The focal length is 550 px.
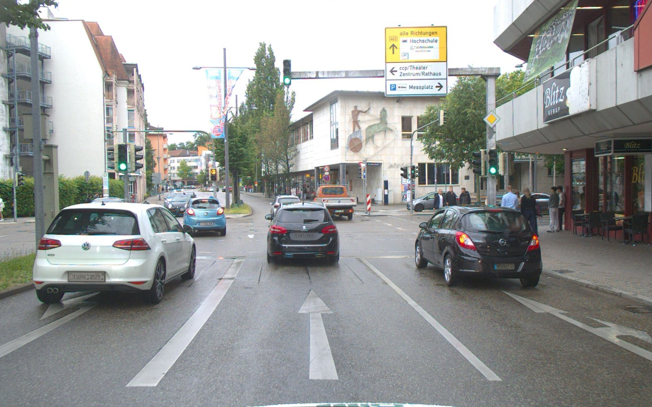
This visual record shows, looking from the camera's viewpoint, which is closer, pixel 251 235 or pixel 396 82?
pixel 396 82

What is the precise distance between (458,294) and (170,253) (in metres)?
4.87

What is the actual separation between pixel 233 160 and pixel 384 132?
50.5ft

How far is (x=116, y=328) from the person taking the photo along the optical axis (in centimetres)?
741

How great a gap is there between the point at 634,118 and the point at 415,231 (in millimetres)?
12766

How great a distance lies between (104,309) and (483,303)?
5610mm

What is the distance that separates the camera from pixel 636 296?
891 cm

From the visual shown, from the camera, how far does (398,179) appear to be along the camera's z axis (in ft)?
170

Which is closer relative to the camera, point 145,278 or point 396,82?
point 145,278

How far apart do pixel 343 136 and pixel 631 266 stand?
39.4 m

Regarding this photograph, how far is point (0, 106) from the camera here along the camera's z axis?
199 feet

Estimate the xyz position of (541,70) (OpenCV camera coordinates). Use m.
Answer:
(6.47, -3.81, 16.91)

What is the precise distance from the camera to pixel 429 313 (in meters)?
7.60

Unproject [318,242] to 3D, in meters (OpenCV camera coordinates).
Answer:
(-0.29, 0.93, 12.61)

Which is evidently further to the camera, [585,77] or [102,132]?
[102,132]

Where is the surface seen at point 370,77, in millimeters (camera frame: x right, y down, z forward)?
(1325, -3966, 18531)

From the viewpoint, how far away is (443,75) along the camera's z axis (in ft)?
59.9

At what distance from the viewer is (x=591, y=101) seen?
12.4 meters

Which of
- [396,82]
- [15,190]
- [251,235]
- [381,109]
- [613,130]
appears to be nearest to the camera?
[613,130]

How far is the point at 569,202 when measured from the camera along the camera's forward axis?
2160cm

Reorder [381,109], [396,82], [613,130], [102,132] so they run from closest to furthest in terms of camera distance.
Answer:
[613,130], [396,82], [381,109], [102,132]

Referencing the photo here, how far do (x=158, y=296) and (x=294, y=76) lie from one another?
39.1 feet

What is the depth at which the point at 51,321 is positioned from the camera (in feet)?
23.6
